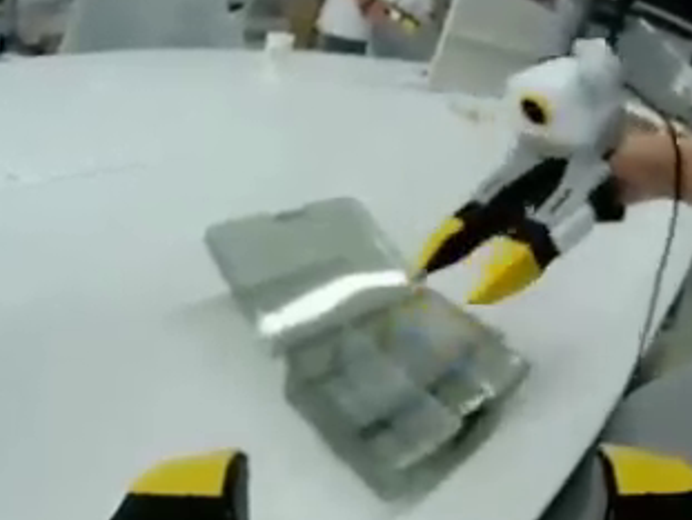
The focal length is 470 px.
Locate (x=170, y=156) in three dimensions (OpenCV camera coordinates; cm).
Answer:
(-24.2, -13.8, 60.5)

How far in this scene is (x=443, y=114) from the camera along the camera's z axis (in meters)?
1.124

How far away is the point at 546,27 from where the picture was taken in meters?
1.479

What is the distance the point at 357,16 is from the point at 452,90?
0.529 metres

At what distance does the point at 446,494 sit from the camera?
0.296 meters

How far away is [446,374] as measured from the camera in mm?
332

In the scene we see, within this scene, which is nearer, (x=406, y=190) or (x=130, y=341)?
(x=130, y=341)

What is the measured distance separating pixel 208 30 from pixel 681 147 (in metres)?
1.221

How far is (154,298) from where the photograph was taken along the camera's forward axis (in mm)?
388

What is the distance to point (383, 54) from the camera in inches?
63.87

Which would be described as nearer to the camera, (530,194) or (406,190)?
(530,194)

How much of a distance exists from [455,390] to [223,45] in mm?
1219

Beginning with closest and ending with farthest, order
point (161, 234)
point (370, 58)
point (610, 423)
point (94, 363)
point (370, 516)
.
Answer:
1. point (370, 516)
2. point (94, 363)
3. point (610, 423)
4. point (161, 234)
5. point (370, 58)

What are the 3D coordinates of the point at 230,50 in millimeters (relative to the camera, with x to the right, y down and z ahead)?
(-338, -580, 1206)

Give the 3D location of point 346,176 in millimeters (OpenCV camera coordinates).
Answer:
(-1, -120, 678)

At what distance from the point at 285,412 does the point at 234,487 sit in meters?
0.247

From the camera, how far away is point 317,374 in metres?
0.319

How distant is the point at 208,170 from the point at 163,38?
29.70 inches

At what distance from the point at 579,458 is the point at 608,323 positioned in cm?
23.8

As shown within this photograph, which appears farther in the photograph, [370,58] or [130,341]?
[370,58]

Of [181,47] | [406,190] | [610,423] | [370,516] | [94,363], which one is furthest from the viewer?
[181,47]

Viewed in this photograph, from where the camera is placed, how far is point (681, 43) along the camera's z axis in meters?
4.018

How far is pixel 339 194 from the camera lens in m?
0.624
